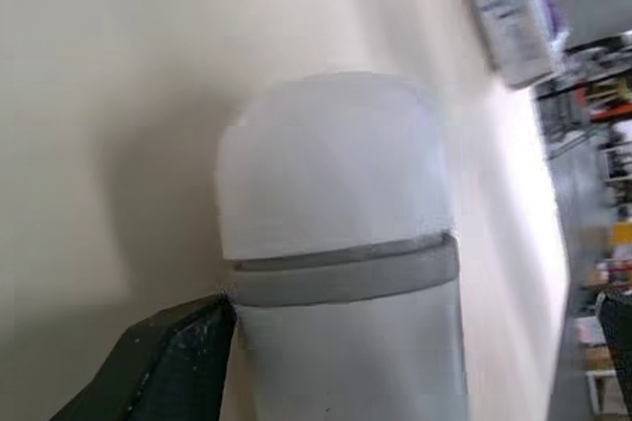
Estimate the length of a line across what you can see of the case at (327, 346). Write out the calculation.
Real size: about 3.9 cm
Endpoints: (245, 354), (461, 335)
Size in the image = sqrt((461 - 245)^2 + (354 - 335)^2) = 217 px
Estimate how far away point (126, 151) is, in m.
0.103
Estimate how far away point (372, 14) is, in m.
0.228
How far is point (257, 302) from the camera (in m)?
0.091
